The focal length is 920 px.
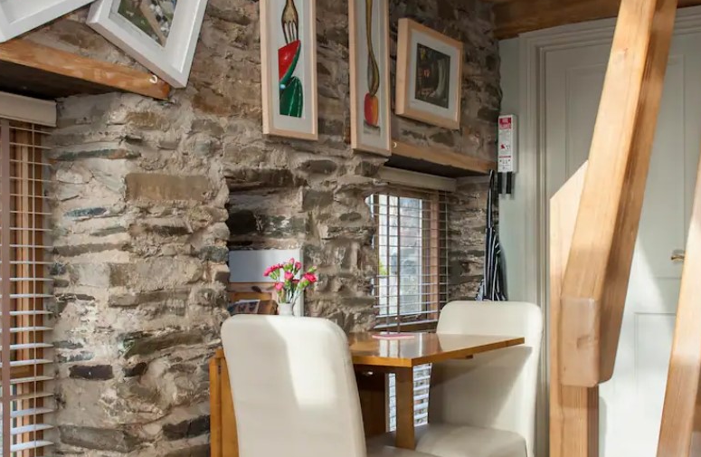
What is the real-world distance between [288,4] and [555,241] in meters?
2.25

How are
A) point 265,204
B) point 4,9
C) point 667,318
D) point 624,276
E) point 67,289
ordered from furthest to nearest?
point 667,318, point 265,204, point 67,289, point 4,9, point 624,276

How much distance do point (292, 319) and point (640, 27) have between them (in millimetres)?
1444

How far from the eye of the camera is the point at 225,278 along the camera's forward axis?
3.16 metres

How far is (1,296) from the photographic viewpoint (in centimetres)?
280

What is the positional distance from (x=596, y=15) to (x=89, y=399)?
3264 millimetres

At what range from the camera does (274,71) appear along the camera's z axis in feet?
10.9

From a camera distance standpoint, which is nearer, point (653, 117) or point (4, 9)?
point (653, 117)

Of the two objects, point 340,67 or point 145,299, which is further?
point 340,67

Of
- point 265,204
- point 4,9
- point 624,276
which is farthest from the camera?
point 265,204

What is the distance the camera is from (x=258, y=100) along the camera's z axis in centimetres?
330

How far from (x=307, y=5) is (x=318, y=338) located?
58.5 inches

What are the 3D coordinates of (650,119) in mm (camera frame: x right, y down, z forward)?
(523, -190, 1592)

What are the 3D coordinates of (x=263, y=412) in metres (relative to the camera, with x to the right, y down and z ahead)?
(-0.26, 0.55, 2.73)

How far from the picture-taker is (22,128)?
291cm

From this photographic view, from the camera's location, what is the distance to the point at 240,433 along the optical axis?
2.80 metres

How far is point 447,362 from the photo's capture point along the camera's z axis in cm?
371

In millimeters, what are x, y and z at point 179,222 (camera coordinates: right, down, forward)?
(-551, -19, 2983)

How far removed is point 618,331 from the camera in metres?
1.37

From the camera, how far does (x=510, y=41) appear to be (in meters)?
5.13

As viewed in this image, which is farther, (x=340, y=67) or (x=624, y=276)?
(x=340, y=67)

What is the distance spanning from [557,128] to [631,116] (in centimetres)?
369

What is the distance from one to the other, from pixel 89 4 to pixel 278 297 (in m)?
1.17
